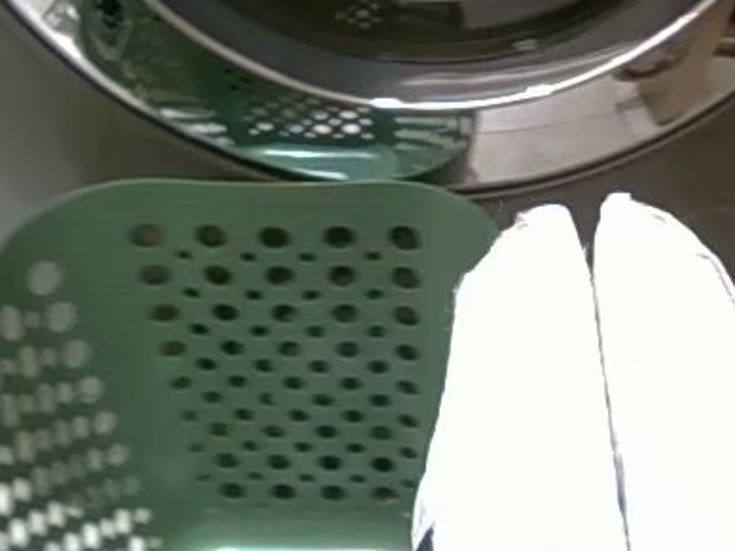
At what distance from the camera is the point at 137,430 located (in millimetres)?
835

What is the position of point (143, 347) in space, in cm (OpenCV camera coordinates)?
(-14.2, 4.6, 80.3)

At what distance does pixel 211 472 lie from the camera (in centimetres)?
88.0

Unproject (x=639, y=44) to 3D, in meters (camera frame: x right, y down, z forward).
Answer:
(0.151, -0.128, 0.671)

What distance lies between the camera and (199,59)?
2.234ft

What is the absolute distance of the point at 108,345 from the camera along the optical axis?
789mm

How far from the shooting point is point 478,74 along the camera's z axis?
686 mm

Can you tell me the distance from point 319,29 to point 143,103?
0.107 metres

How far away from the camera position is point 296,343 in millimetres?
802

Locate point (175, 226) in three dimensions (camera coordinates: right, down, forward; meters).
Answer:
(-0.114, -0.030, 0.751)

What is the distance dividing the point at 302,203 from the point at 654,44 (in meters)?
0.224

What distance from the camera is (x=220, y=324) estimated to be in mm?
797

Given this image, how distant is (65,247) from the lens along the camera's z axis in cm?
74.2

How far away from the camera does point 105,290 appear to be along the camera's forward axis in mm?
771
